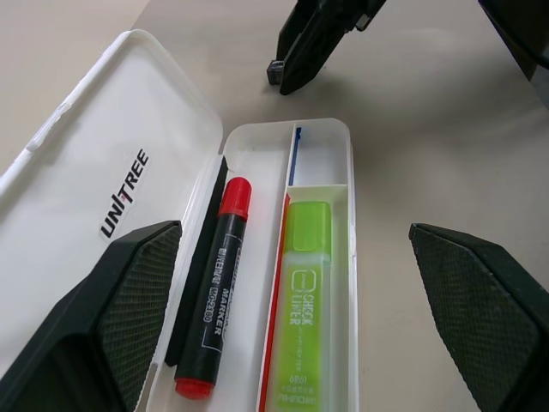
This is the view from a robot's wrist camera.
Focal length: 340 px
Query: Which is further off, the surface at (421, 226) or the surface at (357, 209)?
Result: The surface at (357, 209).
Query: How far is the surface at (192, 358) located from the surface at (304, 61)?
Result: 20.5 cm.
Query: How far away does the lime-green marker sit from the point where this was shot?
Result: 15.9 cm.
